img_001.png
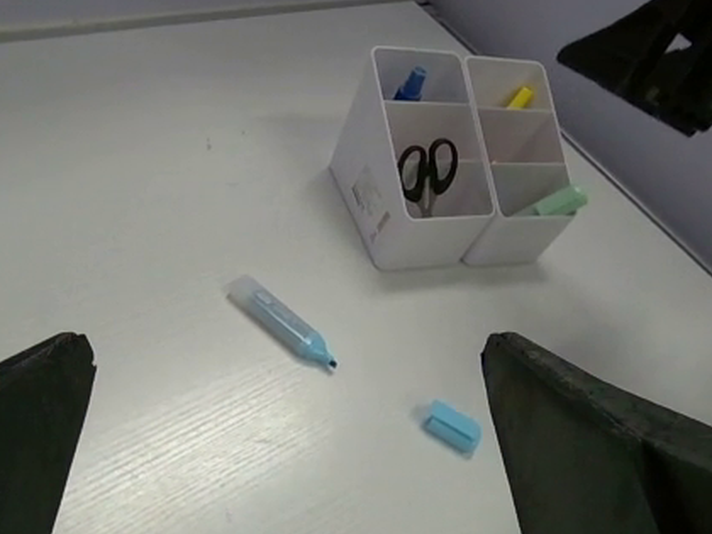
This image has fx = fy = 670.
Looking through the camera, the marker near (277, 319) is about 507 mm away.
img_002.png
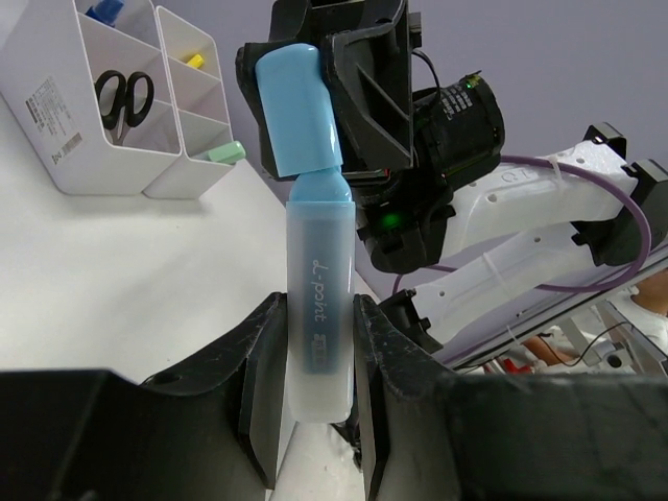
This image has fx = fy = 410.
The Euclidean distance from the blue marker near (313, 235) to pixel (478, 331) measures 768 mm.
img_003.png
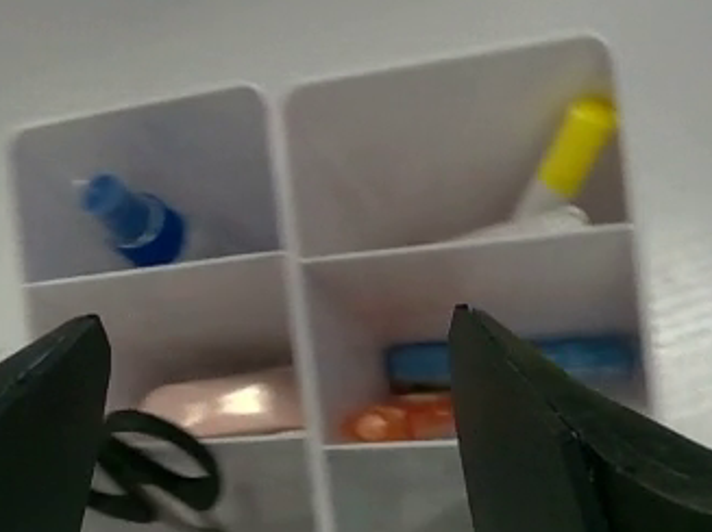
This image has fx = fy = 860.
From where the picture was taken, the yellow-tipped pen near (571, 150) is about 256 mm away.
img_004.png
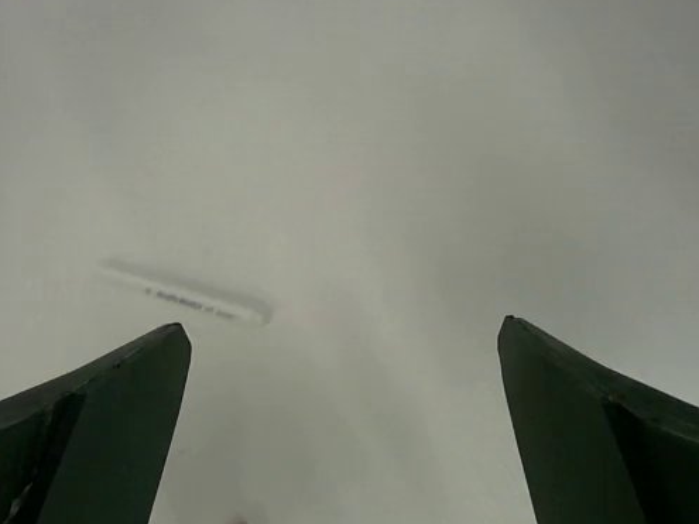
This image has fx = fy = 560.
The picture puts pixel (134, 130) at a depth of 400 mm.
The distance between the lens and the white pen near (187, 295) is 347 mm.
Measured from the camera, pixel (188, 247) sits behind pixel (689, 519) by 296 mm.
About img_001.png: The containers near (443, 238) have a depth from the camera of 585 mm.
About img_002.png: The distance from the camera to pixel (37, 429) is 32 mm.
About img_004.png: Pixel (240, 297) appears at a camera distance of 339 mm.
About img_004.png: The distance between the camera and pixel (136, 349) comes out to 120 mm.
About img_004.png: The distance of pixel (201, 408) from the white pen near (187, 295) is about 70 mm.
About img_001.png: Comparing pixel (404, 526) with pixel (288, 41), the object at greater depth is pixel (288, 41).
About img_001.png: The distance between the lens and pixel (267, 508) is 422 mm.
